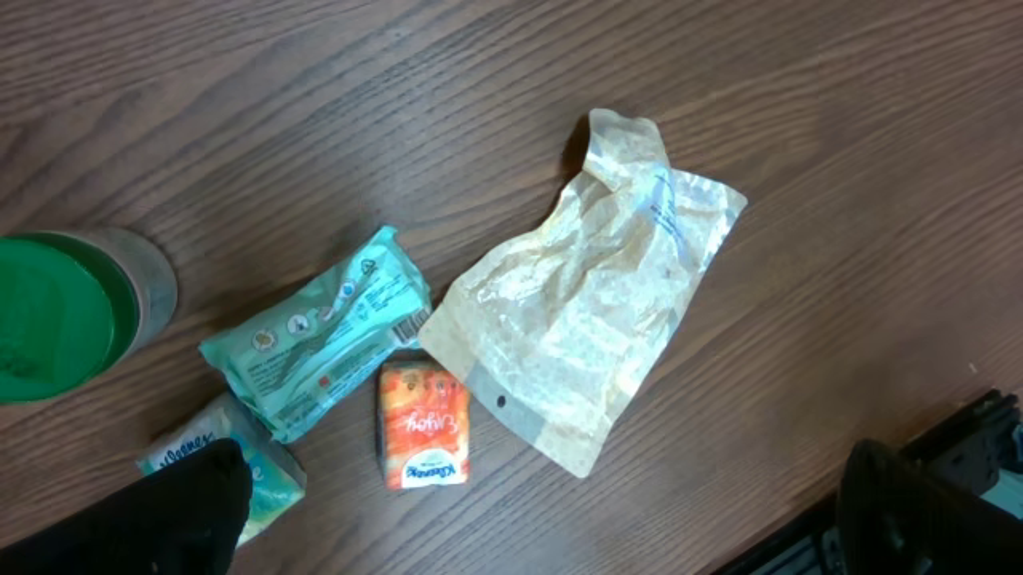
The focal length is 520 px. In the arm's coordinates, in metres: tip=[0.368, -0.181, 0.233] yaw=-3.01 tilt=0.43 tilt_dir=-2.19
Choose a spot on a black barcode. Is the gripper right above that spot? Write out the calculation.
Black barcode: pixel (406, 329)
Where the gripper would land: (401, 293)
Offset right in the picture: about 0.002 m
Offset up in the picture: about -0.021 m
Picture right, in the arm's axes = (cos(yaw), sin(yaw)) = (cos(-3.01), sin(-3.01)) = (-0.991, -0.131)
Picture up, in the arm's axes = (-sin(yaw), cos(yaw)) = (0.131, -0.991)
Move = offset right * picture right + offset up * picture up = 0.002 * (-0.991, -0.131) + (-0.021) * (0.131, -0.991) = (-0.005, 0.021) m
Goal = tip + move = (0.368, -0.181) + (-0.005, 0.021) = (0.363, -0.160) m
Length of the move = sqrt((-0.005)^2 + 0.021^2) = 0.022 m
Lined up (within 0.02 m)? 0.022 >= 0.02, so no
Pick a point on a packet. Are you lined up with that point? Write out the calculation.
Packet: pixel (307, 350)
Where the gripper would land: (401, 293)
Offset right in the picture: about -0.051 m
Offset up in the picture: about -0.030 m
Picture right, in the arm's axes = (cos(yaw), sin(yaw)) = (cos(-3.01), sin(-3.01)) = (-0.991, -0.131)
Picture up, in the arm's axes = (-sin(yaw), cos(yaw)) = (0.131, -0.991)
Move = offset right * picture right + offset up * picture up = -0.051 * (-0.991, -0.131) + (-0.030) * (0.131, -0.991) = (0.047, 0.036) m
Goal = tip + move = (0.368, -0.181) + (0.047, 0.036) = (0.415, -0.145) m
Length of the move = sqrt(0.047^2 + 0.036^2) = 0.059 m
Lined up (within 0.02 m)? 0.059 >= 0.02, so no
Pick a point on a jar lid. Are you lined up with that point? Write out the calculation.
Jar lid: pixel (58, 326)
Where the gripper would land: (401, 293)
Offset right in the picture: about -0.137 m
Offset up in the picture: about 0.001 m
Picture right, in the arm's axes = (cos(yaw), sin(yaw)) = (cos(-3.01), sin(-3.01)) = (-0.991, -0.131)
Picture up, in the arm's axes = (-sin(yaw), cos(yaw)) = (0.131, -0.991)
Move = offset right * picture right + offset up * picture up = -0.137 * (-0.991, -0.131) + 0.001 * (0.131, -0.991) = (0.136, 0.017) m
Goal = tip + move = (0.368, -0.181) + (0.136, 0.017) = (0.504, -0.164) m
Length of the move = sqrt(0.136^2 + 0.017^2) = 0.137 m
Lined up (within 0.02 m)? 0.137 >= 0.02, so no
